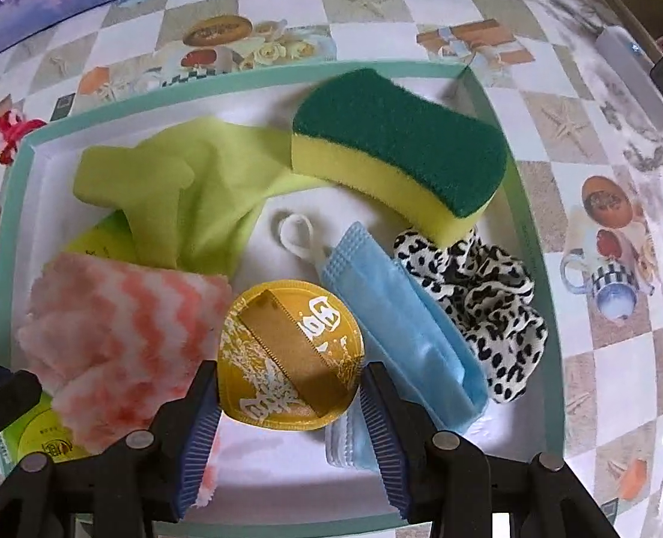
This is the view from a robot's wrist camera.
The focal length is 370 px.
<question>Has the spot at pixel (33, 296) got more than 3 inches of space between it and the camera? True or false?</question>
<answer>true</answer>
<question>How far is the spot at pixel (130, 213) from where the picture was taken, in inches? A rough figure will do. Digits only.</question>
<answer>5</answer>
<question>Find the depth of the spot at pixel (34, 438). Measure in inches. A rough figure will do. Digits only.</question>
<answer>5</answer>
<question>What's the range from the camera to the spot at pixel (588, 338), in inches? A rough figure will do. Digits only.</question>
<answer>7</answer>
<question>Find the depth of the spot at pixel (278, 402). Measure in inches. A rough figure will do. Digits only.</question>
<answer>4</answer>
